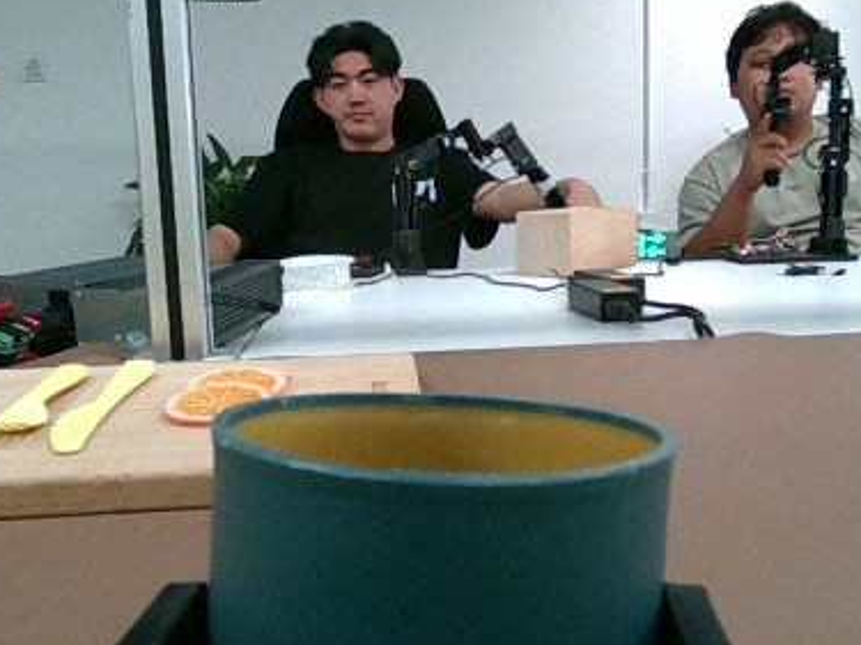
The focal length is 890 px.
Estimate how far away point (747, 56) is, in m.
1.932
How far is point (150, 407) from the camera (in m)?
0.491
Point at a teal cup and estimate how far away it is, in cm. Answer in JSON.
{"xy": [439, 565], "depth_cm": 11.2}
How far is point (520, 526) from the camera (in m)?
0.114
